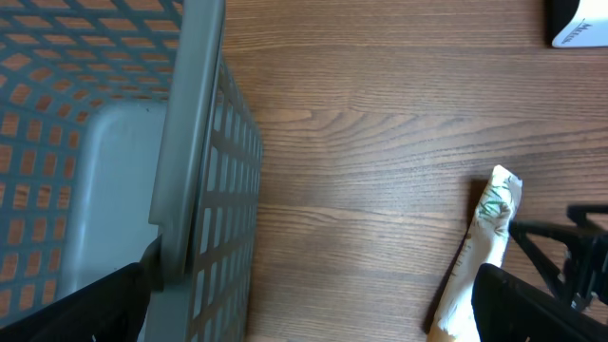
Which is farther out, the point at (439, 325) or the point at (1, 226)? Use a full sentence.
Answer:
Seen from the camera, of the point at (439, 325) and the point at (1, 226) the further one is the point at (439, 325).
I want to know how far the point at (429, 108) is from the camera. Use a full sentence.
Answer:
The point at (429, 108) has a depth from the camera of 37.8 cm.
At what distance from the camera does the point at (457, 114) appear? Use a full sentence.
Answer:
The z-distance from the camera to the point at (457, 114) is 37.4 cm.
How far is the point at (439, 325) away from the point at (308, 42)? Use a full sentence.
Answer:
Going straight from the point at (439, 325) to the point at (308, 42) covers 37.3 cm.
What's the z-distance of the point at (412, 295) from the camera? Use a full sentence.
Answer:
The camera is separated from the point at (412, 295) by 35.8 cm.
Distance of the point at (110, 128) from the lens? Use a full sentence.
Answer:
Looking through the camera, the point at (110, 128) is about 38.7 cm away.
